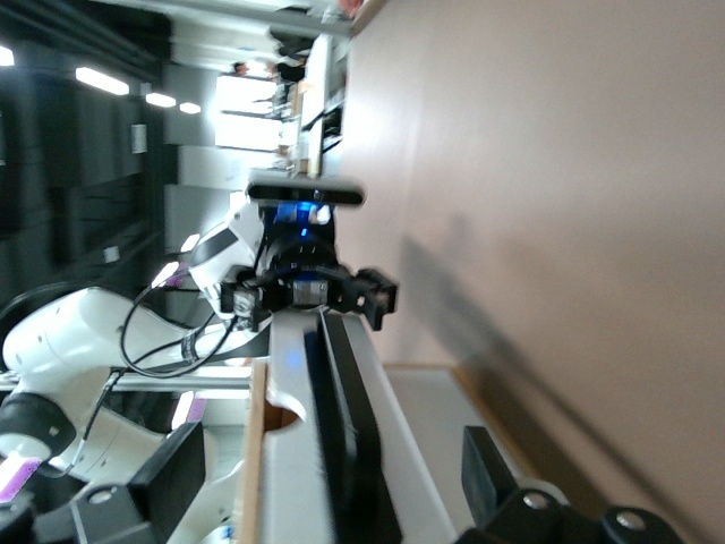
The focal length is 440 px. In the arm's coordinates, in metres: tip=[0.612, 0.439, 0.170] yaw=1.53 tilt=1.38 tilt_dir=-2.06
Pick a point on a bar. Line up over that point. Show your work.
Bar: at (346, 448)
Going straight down, the gripper lands at: (704, 423)
Gap right in the image ≈ -0.024 m
Gap up in the image ≈ -0.007 m
Image right, in the arm's axes = (cos(yaw), sin(yaw)) = (cos(1.53), sin(1.53)) = (0.041, 0.999)
Image up, in the arm's axes = (-sin(yaw), cos(yaw)) = (-0.999, 0.041)
Move = gap right × image right + gap up × image up = -0.024 × (0.041, 0.999) + (-0.007) × (-0.999, 0.041) = (0.006, -0.024) m
Target = tip + move = (0.612, 0.439) + (0.006, -0.024) = (0.618, 0.415) m
Distance to move = √(0.006² + (-0.024)²) = 0.025 m
Lined up already (within 0.02 m)? 0.025 ≥ 0.02, so no
